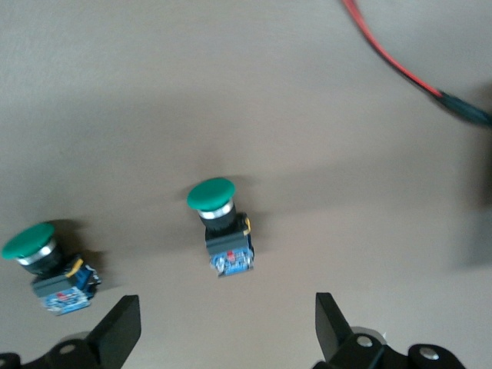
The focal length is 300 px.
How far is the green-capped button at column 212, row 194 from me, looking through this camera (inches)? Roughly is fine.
~9 inches
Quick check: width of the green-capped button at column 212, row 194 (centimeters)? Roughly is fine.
~4 centimeters
